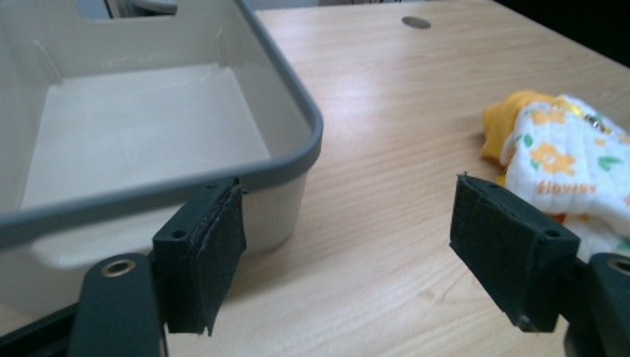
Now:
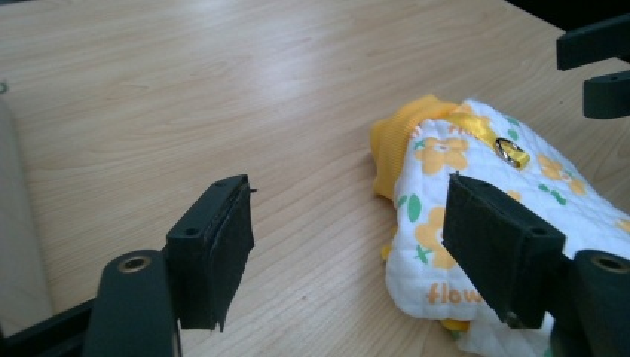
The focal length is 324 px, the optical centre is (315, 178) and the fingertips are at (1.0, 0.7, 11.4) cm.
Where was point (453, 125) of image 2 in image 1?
[554, 104]
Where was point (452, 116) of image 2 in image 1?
[552, 101]
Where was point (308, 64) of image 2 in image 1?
[424, 72]
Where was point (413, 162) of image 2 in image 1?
[525, 119]
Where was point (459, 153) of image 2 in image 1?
[560, 117]
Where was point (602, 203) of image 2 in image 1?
out of view
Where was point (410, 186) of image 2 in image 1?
[524, 130]
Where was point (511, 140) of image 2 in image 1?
[597, 121]
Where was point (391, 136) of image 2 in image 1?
[502, 112]
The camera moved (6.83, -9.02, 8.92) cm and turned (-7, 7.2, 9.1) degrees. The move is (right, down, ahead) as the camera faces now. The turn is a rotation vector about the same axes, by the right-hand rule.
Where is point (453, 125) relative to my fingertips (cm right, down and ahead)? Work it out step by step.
Same point in image 1: (554, 104)
Lens distortion: small
Without the rotation = (554, 104) rotated by (7, -7.2, -9.1) degrees = (488, 36)
Parallax in y = 36 − 125 = -89 px
Pixels from centre = 36 − 178 = -142 px
Depth = (focal length × move down − pixels from centre × move ahead) ÷ parallax = (324 × (-9.02) − (-142) × 8.92) ÷ (-89) = (-2922.48 − (-1266.64)) ÷ (-89) = -1655.84 ÷ (-89) = 18.6 cm
Right of the camera = (x − centre x) × depth ÷ focal length = (453 − 315) × 18.6 ÷ 324 = 7.9 cm
Down from the camera = (y − centre y) × depth ÷ focal length = (125 − 178) × 18.6 ÷ 324 = -3.0 cm
Offset = (right, down, depth) − fingertips = (7.9, -3.0, 18.6) − (1.0, 0.7, 11.4) = (6.9, -3.7, 7.2) cm
Between the fingers? no
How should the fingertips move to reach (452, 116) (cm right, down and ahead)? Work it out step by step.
Same point in image 1: (552, 101)
Lens distortion: small
Without the rotation = (552, 101) rotated by (7, -7.2, -9.1) degrees = (486, 33)
Parallax in y = 33 − 116 = -83 px
Pixels from centre = 33 − 178 = -145 px
Depth = (focal length × move down − pixels from centre × move ahead) ÷ parallax = (324 × (-9.02) − (-145) × 8.92) ÷ (-83) = (-2922.48 − (-1293.4)) ÷ (-83) = -1629.08 ÷ (-83) = 19.6 cm
Right of the camera = (x − centre x) × depth ÷ focal length = (452 − 315) × 19.6 ÷ 324 = 8.3 cm
Down from the camera = (y − centre y) × depth ÷ focal length = (116 − 178) × 19.6 ÷ 324 = -3.8 cm
Offset = (right, down, depth) − fingertips = (8.3, -3.8, 19.6) − (1.0, 0.7, 11.4) = (7.3, -4.5, 8.2) cm
Between the fingers? no
